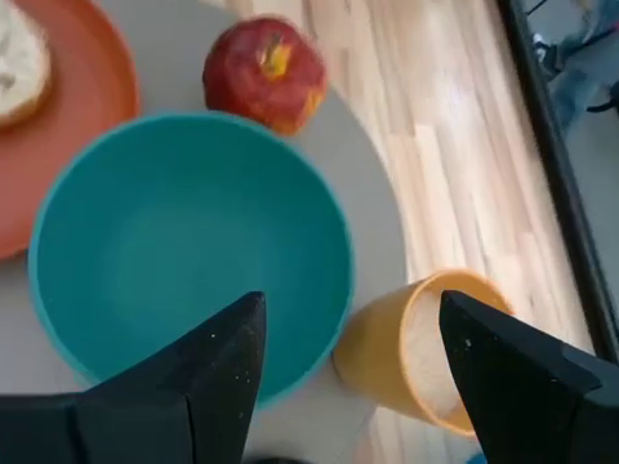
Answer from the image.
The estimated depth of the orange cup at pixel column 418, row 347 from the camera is 0.216 m.
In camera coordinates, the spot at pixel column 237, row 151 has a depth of 0.228 m.
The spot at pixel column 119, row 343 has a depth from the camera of 0.213 m.
